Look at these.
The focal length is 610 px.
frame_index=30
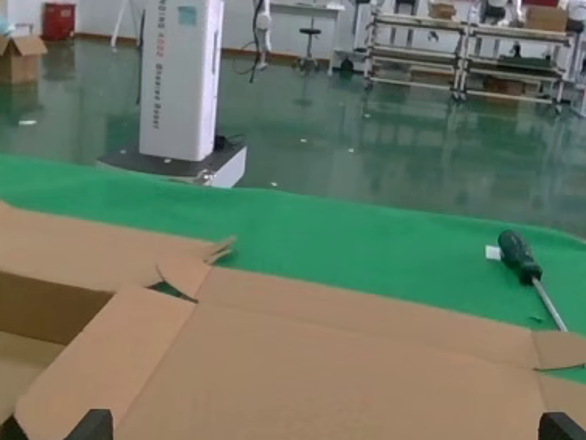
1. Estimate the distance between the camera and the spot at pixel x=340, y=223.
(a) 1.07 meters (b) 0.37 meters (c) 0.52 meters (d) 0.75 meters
(d)
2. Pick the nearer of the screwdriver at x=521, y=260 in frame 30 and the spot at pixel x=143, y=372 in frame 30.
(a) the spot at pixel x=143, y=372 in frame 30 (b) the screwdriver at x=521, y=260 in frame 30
(a)
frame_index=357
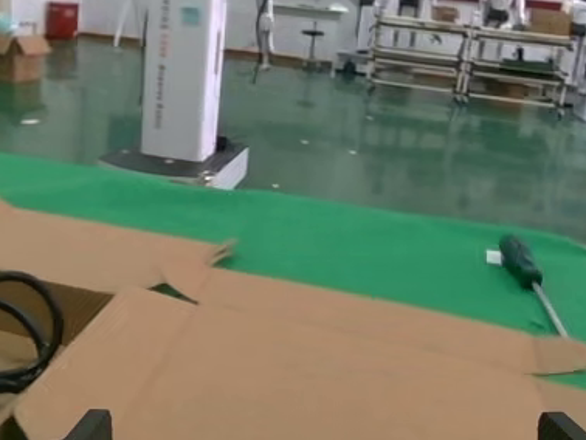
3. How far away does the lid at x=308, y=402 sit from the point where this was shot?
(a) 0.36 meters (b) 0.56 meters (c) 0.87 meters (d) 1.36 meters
(a)
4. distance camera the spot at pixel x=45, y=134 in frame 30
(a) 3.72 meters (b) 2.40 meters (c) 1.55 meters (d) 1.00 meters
(a)
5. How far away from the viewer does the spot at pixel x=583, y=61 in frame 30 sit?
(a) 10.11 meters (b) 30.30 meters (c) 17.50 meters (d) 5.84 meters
(d)
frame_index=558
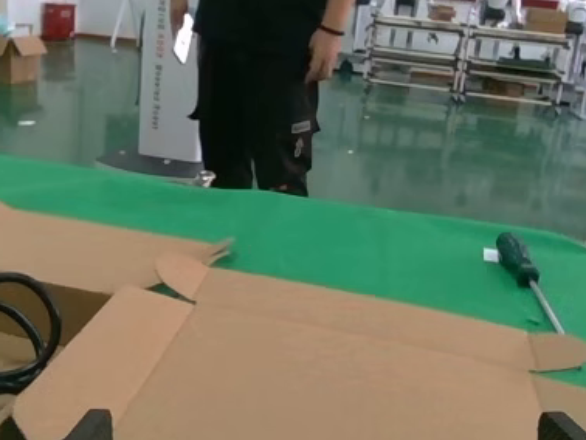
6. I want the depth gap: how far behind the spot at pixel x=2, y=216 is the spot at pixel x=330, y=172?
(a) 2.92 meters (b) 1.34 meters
(a)
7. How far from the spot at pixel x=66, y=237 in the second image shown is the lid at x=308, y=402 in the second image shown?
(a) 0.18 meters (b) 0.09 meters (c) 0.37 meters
(c)
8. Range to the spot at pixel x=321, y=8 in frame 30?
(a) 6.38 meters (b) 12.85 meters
(a)
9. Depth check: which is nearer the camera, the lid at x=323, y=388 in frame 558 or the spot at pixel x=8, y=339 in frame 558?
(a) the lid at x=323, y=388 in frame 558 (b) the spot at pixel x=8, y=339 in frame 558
(a)
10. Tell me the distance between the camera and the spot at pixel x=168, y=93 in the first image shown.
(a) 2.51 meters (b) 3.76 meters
(a)
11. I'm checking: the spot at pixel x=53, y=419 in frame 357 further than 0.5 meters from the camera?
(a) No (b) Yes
(a)
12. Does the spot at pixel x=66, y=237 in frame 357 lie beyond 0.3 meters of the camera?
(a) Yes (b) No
(a)
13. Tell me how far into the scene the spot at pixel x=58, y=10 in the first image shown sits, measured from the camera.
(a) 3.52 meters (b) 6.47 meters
(b)
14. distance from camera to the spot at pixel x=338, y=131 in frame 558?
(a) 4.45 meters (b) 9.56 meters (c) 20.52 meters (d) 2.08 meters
(a)
